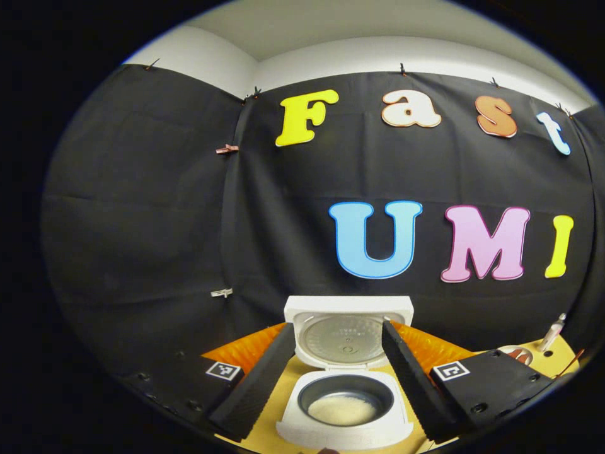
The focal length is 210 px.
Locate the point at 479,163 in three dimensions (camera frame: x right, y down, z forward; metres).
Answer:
(0.590, -0.259, 0.458)

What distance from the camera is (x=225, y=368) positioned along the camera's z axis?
2.73 inches

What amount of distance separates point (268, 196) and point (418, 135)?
66.3 cm

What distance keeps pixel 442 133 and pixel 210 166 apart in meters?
0.980

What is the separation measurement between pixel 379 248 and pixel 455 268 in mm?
292

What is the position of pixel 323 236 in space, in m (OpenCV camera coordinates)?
(0.079, 0.039, 0.754)

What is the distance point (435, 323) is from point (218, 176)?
1169mm

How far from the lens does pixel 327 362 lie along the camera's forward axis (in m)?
0.356

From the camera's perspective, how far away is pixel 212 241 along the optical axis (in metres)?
0.840

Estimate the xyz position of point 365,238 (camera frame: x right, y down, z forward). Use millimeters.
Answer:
(219, 44, 680)

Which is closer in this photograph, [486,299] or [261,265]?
[486,299]

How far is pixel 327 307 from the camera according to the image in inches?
12.43

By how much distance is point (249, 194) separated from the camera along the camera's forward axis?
0.892 meters

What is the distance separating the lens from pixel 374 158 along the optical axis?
2.151 ft

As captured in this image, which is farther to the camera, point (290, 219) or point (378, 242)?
point (290, 219)

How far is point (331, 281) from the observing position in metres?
0.751

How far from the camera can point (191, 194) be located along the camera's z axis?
759mm

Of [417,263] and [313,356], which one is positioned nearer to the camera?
[313,356]

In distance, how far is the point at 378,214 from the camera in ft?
2.149

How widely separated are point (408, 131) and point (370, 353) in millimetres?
794

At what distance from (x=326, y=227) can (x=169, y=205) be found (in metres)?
0.636
